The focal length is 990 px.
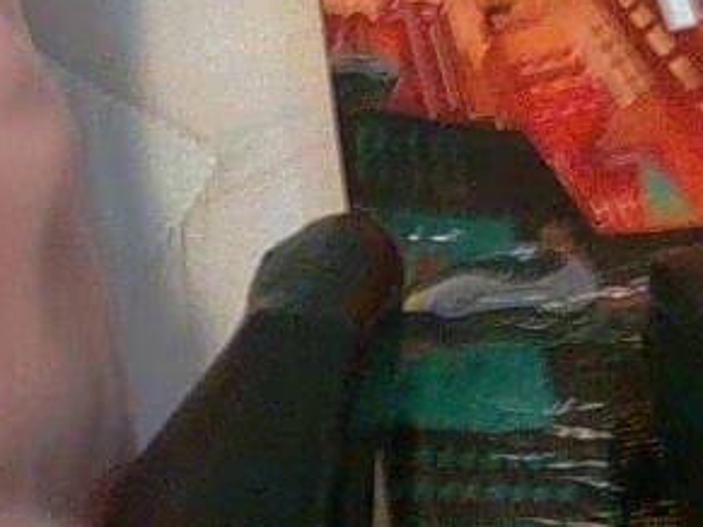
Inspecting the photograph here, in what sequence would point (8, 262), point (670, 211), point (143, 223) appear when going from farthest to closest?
point (143, 223)
point (670, 211)
point (8, 262)

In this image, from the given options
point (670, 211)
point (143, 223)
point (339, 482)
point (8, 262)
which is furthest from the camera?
point (143, 223)

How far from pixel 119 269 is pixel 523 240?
2.40 inches

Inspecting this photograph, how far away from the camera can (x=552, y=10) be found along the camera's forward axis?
139 millimetres

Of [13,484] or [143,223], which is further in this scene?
[143,223]

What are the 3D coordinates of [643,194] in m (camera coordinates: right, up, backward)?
(0.038, 0.009, -0.125)

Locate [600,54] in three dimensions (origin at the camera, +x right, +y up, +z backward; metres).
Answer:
(0.035, 0.029, -0.135)

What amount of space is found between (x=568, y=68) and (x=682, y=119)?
0.058 feet

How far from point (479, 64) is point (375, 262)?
0.058 m

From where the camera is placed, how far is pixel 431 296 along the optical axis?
12.5 cm

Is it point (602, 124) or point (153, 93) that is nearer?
point (602, 124)

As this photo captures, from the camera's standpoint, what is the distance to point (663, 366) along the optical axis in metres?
0.102

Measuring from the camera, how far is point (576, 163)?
0.423ft

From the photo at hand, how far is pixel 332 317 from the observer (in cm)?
7.8

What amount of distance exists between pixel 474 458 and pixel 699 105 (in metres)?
0.056

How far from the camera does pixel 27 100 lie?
11.6 cm

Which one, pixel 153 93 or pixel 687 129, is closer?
pixel 687 129

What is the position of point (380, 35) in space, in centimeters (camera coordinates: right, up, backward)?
(0.4, 3.4, -14.5)

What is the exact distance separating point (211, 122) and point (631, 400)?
0.076m

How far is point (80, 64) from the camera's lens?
0.165 meters

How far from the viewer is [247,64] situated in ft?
0.508

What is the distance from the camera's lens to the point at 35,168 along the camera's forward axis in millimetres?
111

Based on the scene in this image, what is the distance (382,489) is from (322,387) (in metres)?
0.046
